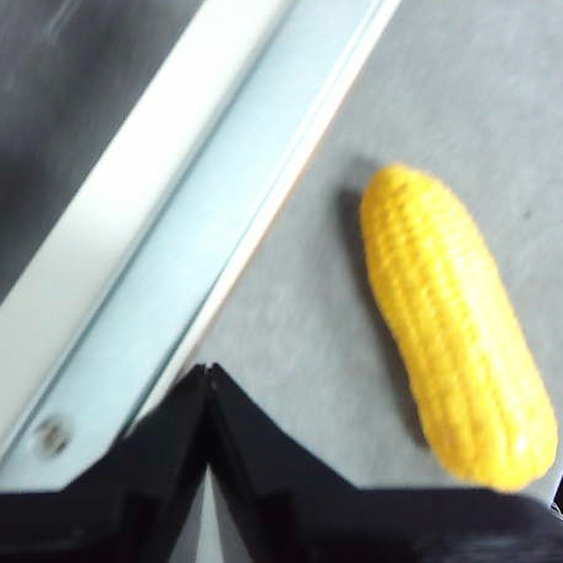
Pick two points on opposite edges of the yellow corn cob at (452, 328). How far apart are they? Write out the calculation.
Actual size ≈ 4.5 cm
Edges: (398, 350), (510, 305)
Apparent size = √((510 − 398)² + (350 − 305)²) = 121 px
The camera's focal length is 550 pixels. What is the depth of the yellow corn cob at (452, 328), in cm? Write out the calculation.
Distance = focal length × actual size / apparent size = 550 × 4.5 / 121 = 20.5 cm
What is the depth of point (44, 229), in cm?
21.0
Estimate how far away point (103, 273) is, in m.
0.12
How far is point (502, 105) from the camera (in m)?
0.26
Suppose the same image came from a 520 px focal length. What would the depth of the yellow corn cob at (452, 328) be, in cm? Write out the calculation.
Distance = focal length × actual size / apparent size = 520 × 4.5 / 121 = 19.3 cm
